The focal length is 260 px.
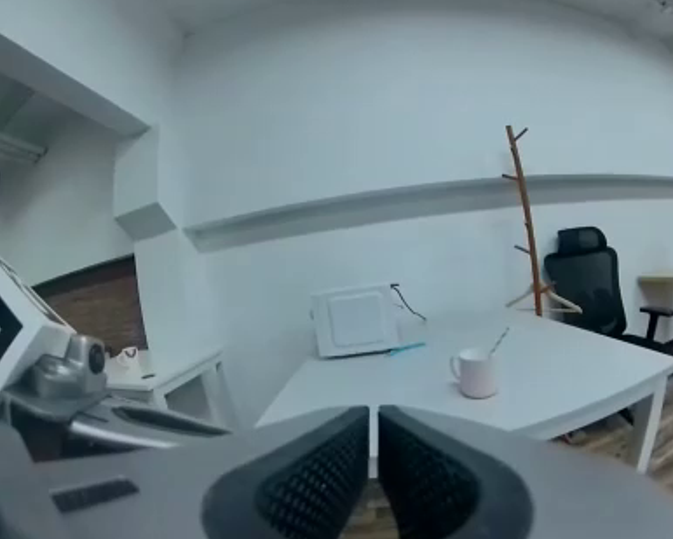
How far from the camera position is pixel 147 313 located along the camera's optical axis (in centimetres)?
151.2

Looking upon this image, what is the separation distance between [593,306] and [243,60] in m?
2.711

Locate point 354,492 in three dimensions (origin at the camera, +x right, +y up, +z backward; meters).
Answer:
(0.005, -0.087, -0.084)

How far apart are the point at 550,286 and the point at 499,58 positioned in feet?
4.807

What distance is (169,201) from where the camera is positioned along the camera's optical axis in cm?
143.0

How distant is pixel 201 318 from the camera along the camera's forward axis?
1546 millimetres

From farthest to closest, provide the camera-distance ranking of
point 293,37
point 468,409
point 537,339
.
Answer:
point 293,37
point 537,339
point 468,409

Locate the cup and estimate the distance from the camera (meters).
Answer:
[471, 375], 0.479 meters

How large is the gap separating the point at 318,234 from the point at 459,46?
1512 mm

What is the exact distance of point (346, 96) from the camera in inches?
53.86

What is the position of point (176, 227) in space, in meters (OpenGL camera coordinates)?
(-0.963, 0.252, -1.480)

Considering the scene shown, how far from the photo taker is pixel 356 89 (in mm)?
1360

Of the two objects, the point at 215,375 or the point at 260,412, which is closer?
the point at 215,375

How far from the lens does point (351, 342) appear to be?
89.9 centimetres

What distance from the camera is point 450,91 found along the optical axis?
1.282 metres

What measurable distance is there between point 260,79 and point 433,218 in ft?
4.530

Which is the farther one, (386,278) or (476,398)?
(386,278)

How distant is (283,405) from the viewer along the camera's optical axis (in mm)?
611
